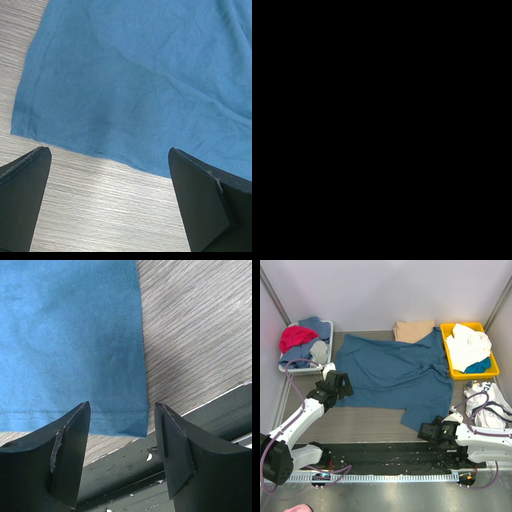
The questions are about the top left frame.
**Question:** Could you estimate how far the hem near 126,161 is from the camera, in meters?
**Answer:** 0.250

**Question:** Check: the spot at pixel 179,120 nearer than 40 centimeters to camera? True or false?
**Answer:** true

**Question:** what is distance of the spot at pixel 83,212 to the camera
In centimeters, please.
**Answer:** 24.7

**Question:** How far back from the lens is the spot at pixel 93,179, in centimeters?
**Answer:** 24.6

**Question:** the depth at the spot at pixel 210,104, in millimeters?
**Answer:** 259

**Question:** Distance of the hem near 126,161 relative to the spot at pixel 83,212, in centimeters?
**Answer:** 8.2

